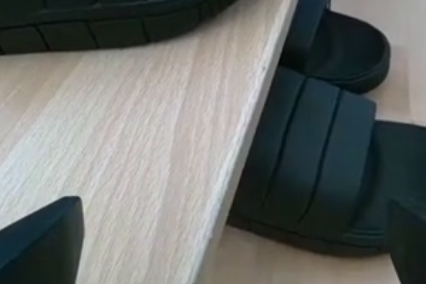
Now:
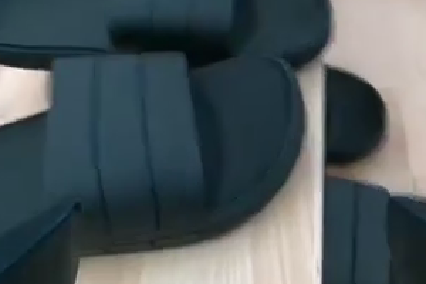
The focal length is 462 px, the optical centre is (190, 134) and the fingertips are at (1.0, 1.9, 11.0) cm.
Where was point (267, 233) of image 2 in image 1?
[216, 34]
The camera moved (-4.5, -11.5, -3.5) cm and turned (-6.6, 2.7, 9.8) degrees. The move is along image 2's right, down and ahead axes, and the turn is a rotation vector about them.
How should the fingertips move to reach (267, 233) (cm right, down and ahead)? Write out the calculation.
Match in image 1: (216, 34)
Lens distortion: small
Corrected for the turn = (216, 34) rotated by (6.6, -2.7, -9.8) degrees = (172, -24)
Shift in y = -24 - 233 = -257 px
Pixels from centre = -24 - 134 = -158 px
Depth = (focal length × move down - pixels from centre × move ahead) / shift = (462 × (-11.5) - (-158) × (-3.5)) / (-257) = (-5313 - 553) / (-257) = -5866 / (-257) = 22.8 cm
Right of the camera = (x - centre x) × depth / focal length = (267 - 190) × 22.8 / 462 = 3.8 cm
Down from the camera = (y - centre y) × depth / focal length = (233 - 134) × 22.8 / 462 = 4.9 cm
Offset = (right, down, depth) - fingertips = (3.8, 4.9, 22.8) - (1.0, 1.9, 11.0) = (2.8, 3.0, 11.8) cm
Between the fingers? no
